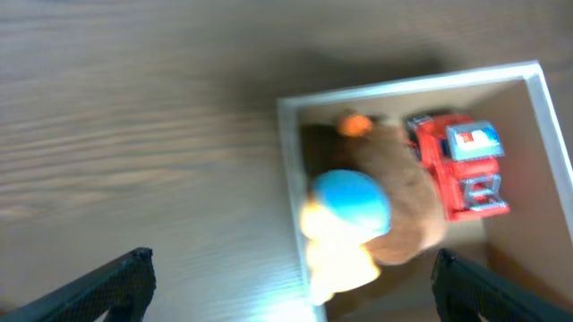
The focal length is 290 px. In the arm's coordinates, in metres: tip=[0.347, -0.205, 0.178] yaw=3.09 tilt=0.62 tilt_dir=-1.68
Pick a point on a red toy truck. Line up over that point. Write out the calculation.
Red toy truck: pixel (454, 142)
Spot straight below the gripper: (279, 228)
Offset right in the picture ≈ 0.129 m
Offset up in the picture ≈ 0.069 m
Picture right, in the arm's axes = (cos(yaw), sin(yaw)) = (cos(3.09), sin(3.09)) = (-0.999, 0.052)
Picture up, in the arm's axes = (-sin(yaw), cos(yaw)) = (-0.052, -0.999)
Move = offset right * picture right + offset up * picture up = 0.129 * (-0.999, 0.052) + 0.069 * (-0.052, -0.999) = (-0.132, -0.062) m
Target = tip + move = (0.347, -0.205) + (-0.132, -0.062) = (0.215, -0.267) m
Distance to move = sqrt((-0.132)^2 + (-0.062)^2) = 0.146 m
Already lined up (within 0.02 m)? 0.146 >= 0.02, so no
